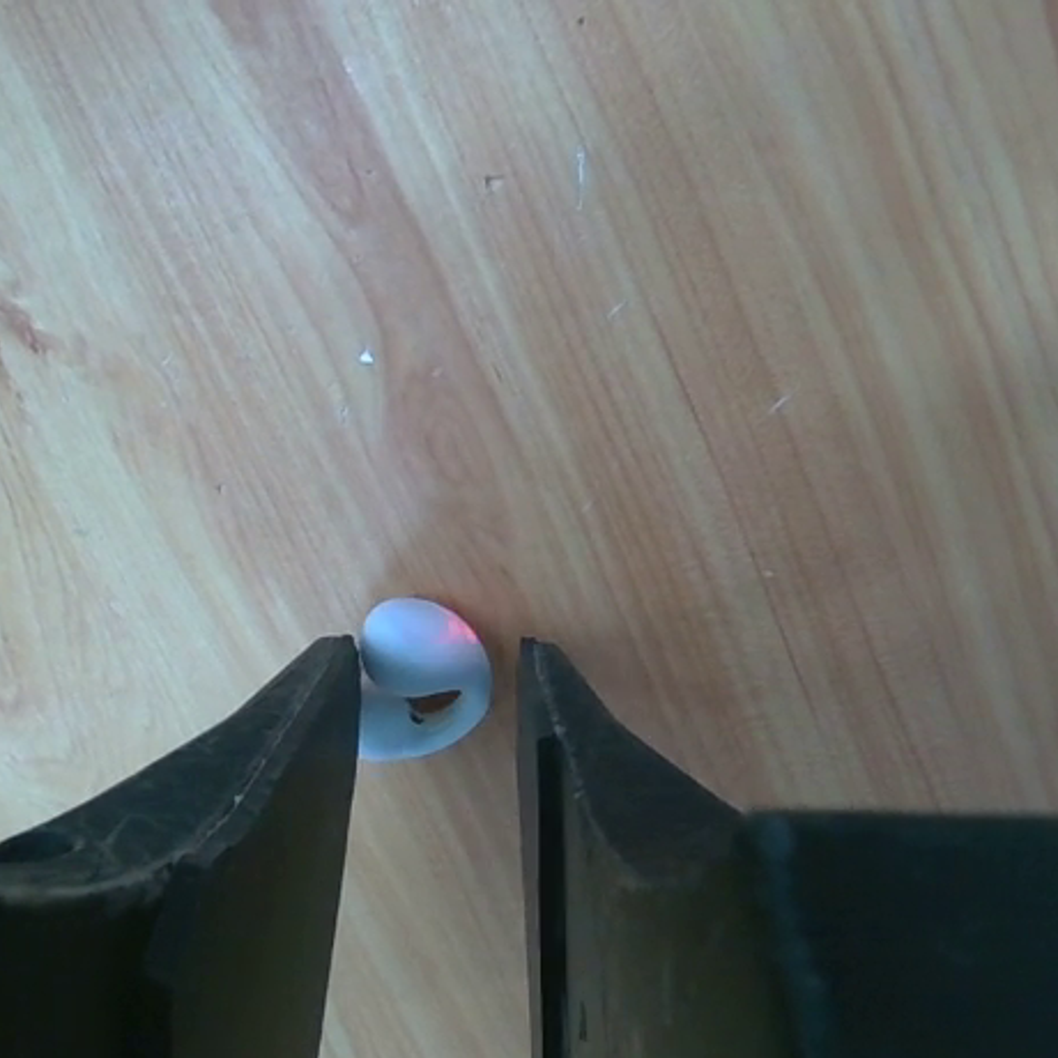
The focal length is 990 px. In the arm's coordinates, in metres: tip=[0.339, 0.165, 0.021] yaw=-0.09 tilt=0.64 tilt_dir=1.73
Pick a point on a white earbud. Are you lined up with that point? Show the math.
White earbud: at (424, 661)
Where the gripper would land if lowered vertically: (430, 658)
Offset right in the image: about -0.001 m
Offset up in the image: about -0.001 m
Image right, in the arm's axes = (cos(yaw), sin(yaw)) = (cos(-0.09), sin(-0.09)) = (0.996, -0.090)
Image up, in the arm's axes = (-sin(yaw), cos(yaw)) = (0.090, 0.996)
Move = offset right * image right + offset up * image up = -0.001 * (0.996, -0.090) + (-0.001) * (0.090, 0.996) = (-0.001, -0.001) m
Target = tip + move = (0.339, 0.165) + (-0.001, -0.001) = (0.338, 0.164) m
Length of the move = sqrt((-0.001)^2 + (-0.001)^2) = 0.001 m
Lined up (within 0.02 m)? 0.001 < 0.02, so yes
